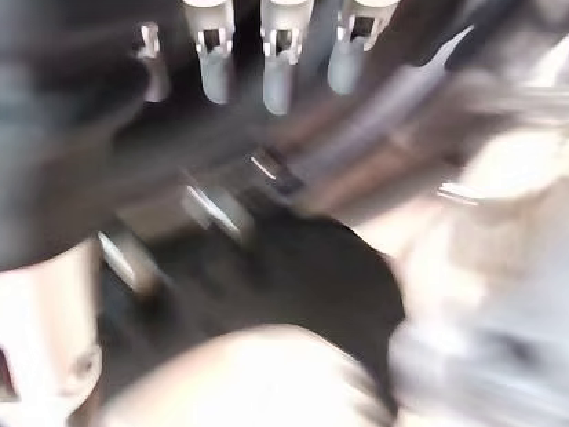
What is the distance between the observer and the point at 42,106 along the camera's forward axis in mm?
58

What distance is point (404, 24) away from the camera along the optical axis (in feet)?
0.75

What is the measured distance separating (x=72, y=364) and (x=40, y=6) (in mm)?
91

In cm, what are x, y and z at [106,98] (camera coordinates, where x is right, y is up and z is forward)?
(-2.8, 1.8, 6.4)

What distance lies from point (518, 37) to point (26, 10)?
0.822 ft

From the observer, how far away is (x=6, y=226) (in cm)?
7.0

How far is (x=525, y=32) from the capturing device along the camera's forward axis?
0.780ft

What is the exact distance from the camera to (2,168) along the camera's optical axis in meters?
0.06

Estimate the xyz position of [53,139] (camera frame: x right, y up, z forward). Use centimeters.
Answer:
(-3.5, 1.1, 6.2)

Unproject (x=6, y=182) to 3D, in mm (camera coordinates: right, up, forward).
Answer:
(-44, 5, 63)

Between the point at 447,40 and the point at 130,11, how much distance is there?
225 millimetres

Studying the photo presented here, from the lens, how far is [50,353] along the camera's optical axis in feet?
0.33

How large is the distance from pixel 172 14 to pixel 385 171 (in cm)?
24.4

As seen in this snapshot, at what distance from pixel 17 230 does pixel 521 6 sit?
0.25m

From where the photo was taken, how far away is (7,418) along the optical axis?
0.11 m

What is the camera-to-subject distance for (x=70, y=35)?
54mm

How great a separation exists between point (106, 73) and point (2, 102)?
0.01 m

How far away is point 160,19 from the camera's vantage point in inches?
2.52
